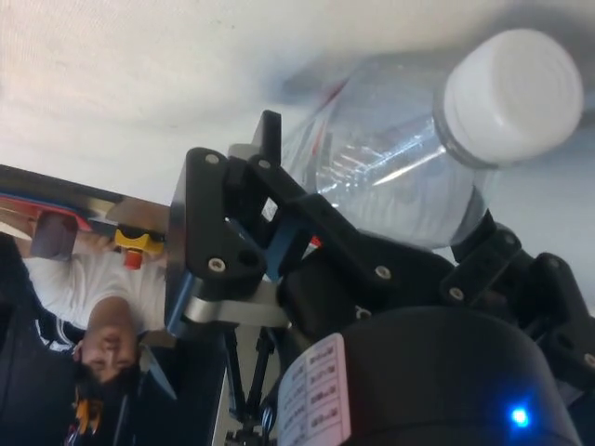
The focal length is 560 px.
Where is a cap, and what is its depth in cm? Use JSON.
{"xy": [514, 93], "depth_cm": 14.6}
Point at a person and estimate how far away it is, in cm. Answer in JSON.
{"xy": [94, 308], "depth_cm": 180.3}
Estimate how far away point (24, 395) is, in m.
3.115
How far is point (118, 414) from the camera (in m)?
3.762
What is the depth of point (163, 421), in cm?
364.9
